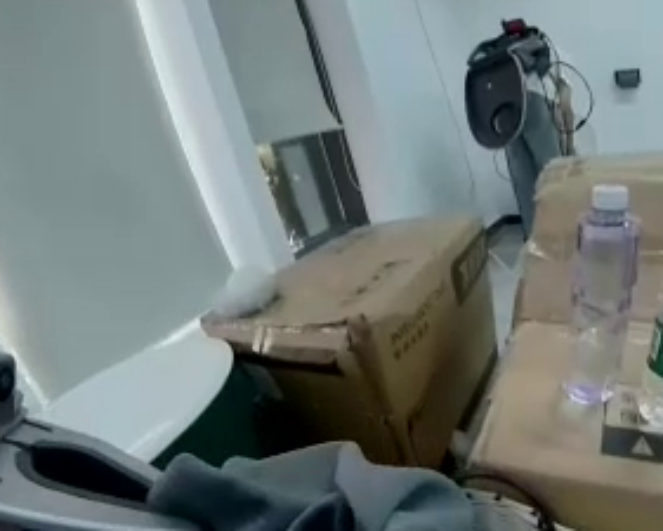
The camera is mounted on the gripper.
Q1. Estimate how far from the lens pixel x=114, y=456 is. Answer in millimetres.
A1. ~150 millimetres.

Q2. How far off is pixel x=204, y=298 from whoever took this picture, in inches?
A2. ~48.6 inches.

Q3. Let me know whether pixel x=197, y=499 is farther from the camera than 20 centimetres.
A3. No.

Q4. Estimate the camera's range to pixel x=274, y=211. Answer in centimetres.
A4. ~121.2 centimetres.

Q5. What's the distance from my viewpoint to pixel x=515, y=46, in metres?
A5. ~1.398 metres.

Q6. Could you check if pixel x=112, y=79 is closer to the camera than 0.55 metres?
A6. No.

